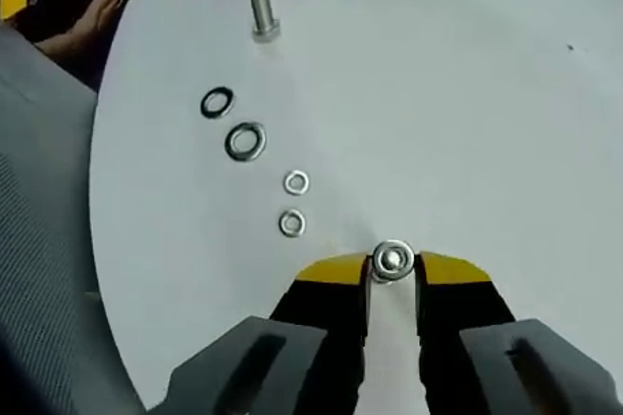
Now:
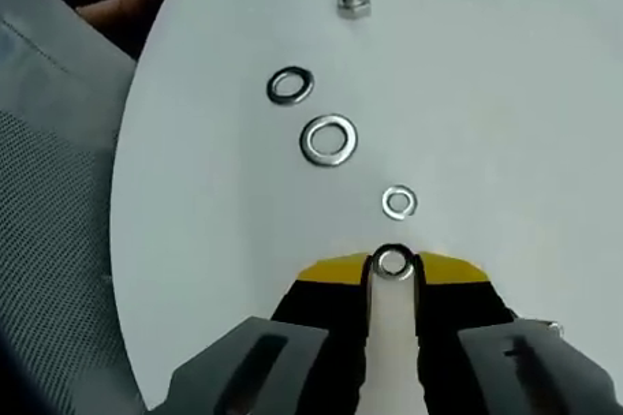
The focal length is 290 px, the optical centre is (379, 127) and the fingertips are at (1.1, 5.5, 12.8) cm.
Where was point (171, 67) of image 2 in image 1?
[126, 96]
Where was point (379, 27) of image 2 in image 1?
[292, 47]
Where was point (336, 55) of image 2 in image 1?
[255, 75]
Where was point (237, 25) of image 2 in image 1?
[175, 55]
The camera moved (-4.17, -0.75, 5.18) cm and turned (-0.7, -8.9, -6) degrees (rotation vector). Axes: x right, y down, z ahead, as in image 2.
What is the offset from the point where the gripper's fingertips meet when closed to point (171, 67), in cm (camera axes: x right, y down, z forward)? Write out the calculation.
Same point in image 1: (126, 96)
Lens distortion: too large to triangulate
Estimated depth: about 22.5 cm
Right of the camera: about -20.3 cm
Down from the camera: about -5.8 cm
Offset = (right, down, depth) - fingertips = (-20.3, -5.8, 22.5) - (1.1, 5.5, 12.8) = (-21.4, -11.3, 9.7) cm
Is that point where the fingertips would close? no
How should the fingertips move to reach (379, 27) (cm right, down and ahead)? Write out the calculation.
Same point in image 1: (292, 47)
Lens distortion: too large to triangulate
Estimated depth: about 24.1 cm
Right of the camera: about 0.0 cm
Down from the camera: about -8.6 cm
Offset = (right, down, depth) - fingertips = (0.0, -8.6, 24.1) - (1.1, 5.5, 12.8) = (-1.1, -14.1, 11.3) cm
Is that point where the fingertips would close? no
